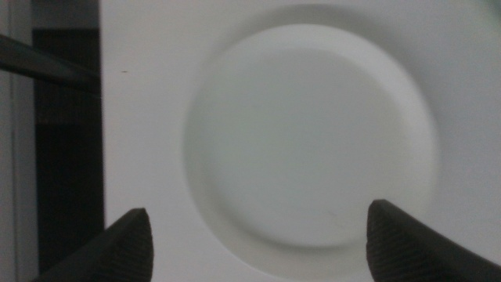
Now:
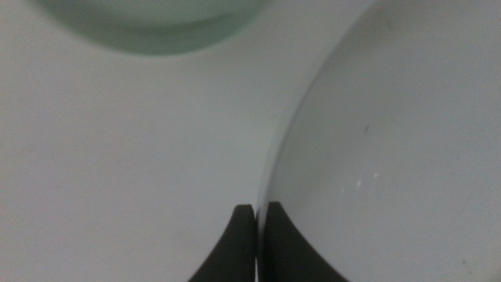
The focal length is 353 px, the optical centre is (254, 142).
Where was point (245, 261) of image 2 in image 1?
on the gripper
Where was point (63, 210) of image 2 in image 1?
[471, 165]
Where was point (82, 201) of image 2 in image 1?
[488, 162]
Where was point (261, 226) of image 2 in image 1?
on the gripper
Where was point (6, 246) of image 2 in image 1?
[423, 180]
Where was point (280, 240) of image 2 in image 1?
on the gripper
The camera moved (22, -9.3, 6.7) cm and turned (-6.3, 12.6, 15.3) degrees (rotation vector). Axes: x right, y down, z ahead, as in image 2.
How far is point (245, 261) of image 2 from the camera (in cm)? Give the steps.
Match in image 1: it moves with the camera, so can't triangulate
Depth ≈ 8.1 cm
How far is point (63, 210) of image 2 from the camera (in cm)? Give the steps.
Match in image 1: (471, 165)
Lens distortion: small
With the camera's turn undone = (471, 165) rotated by (6.3, -12.6, -15.3) degrees = (371, 83)
Disparity in x = 371 − 63 = 308 px
Pixels from centre = 371 − 254 = 117 px
Depth = (focal length × move right − pixels from centre × move ahead) ÷ disparity = (353 × 22 − 117 × 6.7) ÷ 308 = (7766 − 783.9) ÷ 308 = 6982.1 ÷ 308 = 22.7 cm
